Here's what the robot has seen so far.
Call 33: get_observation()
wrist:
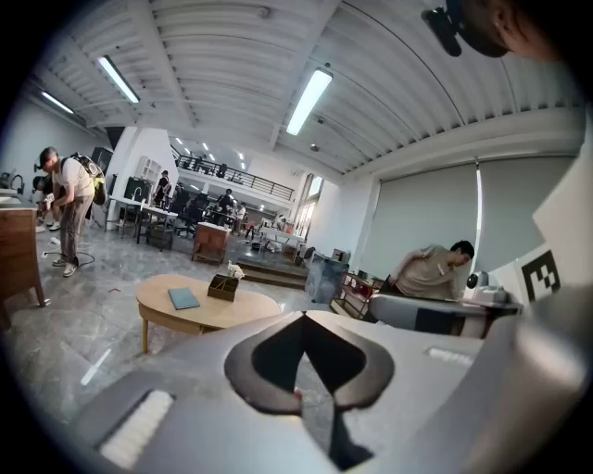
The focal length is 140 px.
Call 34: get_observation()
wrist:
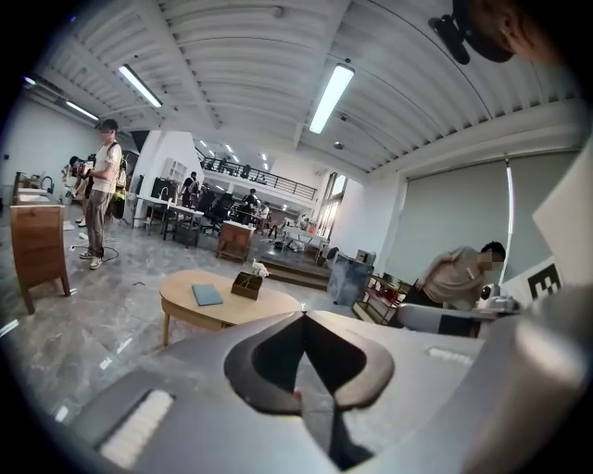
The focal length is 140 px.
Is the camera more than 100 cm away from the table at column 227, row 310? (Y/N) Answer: N
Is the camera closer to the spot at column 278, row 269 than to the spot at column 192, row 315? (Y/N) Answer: N
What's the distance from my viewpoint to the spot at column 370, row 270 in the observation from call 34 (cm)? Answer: 208 cm
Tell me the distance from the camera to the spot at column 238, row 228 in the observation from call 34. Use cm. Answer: 252 cm
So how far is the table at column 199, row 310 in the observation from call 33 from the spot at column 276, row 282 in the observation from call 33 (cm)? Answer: 190 cm
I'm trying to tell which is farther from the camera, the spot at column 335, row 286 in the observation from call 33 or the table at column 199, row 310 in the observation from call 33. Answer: the spot at column 335, row 286 in the observation from call 33
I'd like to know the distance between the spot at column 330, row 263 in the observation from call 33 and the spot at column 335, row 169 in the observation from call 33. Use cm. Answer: 223 cm
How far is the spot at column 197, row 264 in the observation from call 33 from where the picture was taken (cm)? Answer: 221 cm
